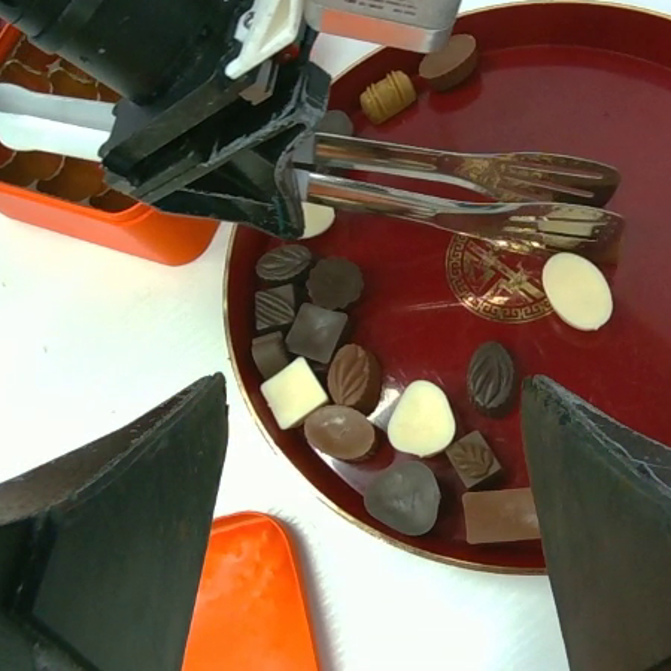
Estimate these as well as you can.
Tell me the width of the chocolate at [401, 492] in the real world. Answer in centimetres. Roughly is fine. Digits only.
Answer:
3
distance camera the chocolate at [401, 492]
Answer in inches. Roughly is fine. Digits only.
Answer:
11
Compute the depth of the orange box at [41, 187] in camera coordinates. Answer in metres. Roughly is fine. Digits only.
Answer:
0.38
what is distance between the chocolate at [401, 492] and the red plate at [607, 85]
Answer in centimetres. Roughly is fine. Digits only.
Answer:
25
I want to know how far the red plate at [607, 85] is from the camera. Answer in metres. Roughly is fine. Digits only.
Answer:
0.36
